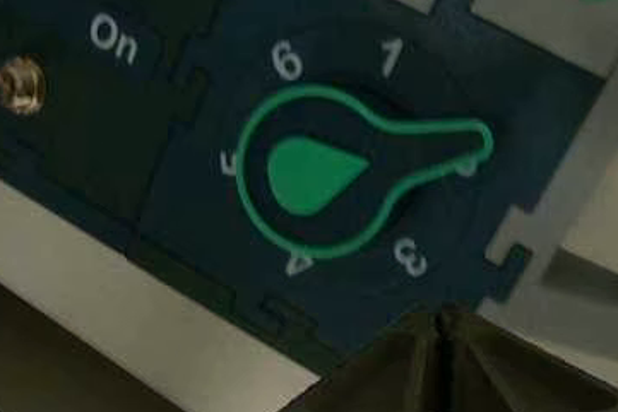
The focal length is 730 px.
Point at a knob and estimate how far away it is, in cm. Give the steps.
Position in the image: (334, 175)
Endpoints: (340, 257), (373, 110)
Size in pixels = √((373 - 340)² + (257 - 110)²) = 151 px
Actual size ≈ 3.8 cm
Distance = focal length × actual size / size in pixels = 730 × 3.8 / 151 = 18.4 cm
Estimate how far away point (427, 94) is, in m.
0.190
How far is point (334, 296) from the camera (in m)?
0.208
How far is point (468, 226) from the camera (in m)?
0.194
